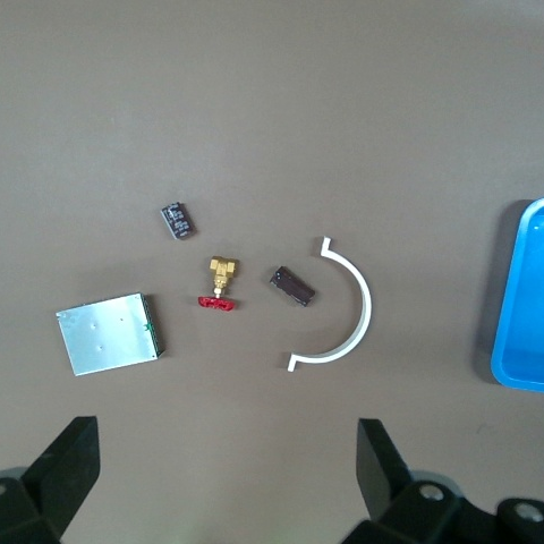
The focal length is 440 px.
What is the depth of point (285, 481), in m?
0.68
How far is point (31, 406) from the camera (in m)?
0.69
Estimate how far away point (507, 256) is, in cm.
61.1
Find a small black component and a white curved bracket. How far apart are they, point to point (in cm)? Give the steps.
Small black component: pixel (282, 280), depth ≈ 61.7 cm
White curved bracket: pixel (331, 356), depth ≈ 62.4 cm
Offset in the image plane ≈ 12.8 cm
Depth offset = 62.4 − 61.7 = 0.7 cm
Total distance = √(offset in the image plane² + depth offset²) = √(12.8² + 0.7²) = 12.8 cm
